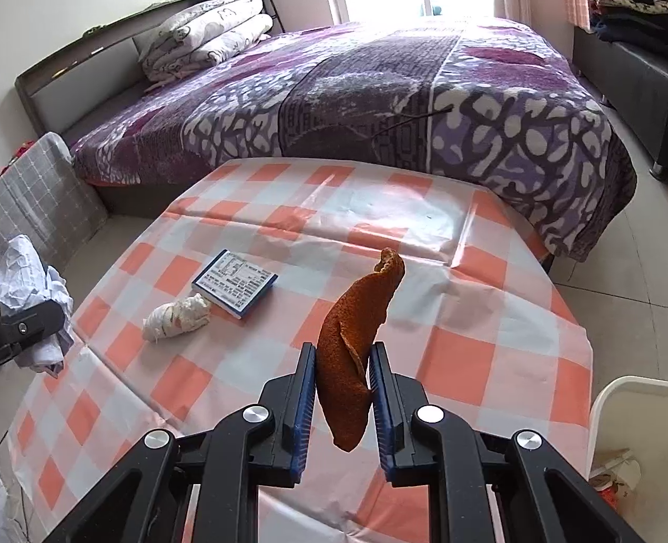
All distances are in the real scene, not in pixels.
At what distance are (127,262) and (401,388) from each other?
19.20 inches

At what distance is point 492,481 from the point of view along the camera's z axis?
6.0cm

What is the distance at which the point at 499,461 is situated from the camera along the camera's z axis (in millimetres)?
61

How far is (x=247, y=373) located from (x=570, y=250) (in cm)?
44.7

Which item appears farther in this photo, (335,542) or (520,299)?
(520,299)

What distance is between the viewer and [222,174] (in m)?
0.548

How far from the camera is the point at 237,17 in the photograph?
1353mm

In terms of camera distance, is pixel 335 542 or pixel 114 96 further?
pixel 114 96

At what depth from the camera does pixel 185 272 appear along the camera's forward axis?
38.5 centimetres

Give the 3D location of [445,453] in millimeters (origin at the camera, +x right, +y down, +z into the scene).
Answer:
(24, 40, 61)

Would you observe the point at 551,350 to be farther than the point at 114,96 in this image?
No

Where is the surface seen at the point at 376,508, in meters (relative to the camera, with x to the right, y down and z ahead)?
(0.028, 0.163, 0.179)

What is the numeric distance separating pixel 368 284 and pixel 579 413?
0.210m

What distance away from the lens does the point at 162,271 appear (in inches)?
15.70

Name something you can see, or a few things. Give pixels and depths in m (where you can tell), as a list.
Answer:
- white bin (659, 456)
- orange peel (352, 351): 0.107 m

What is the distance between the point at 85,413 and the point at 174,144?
62.7cm

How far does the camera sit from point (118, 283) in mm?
406

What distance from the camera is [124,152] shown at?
79.4cm
